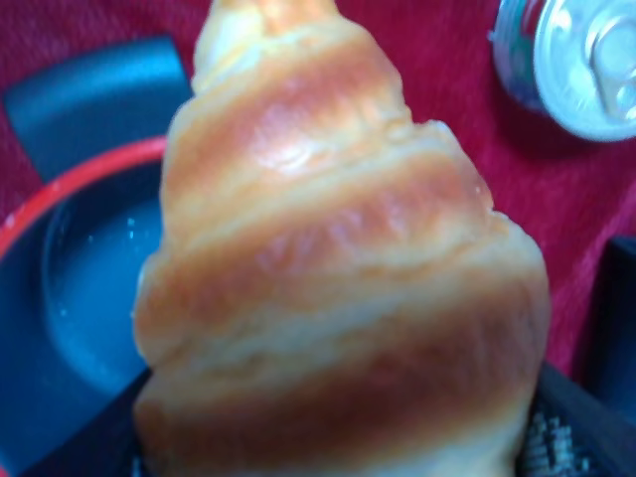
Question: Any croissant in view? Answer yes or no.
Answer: yes

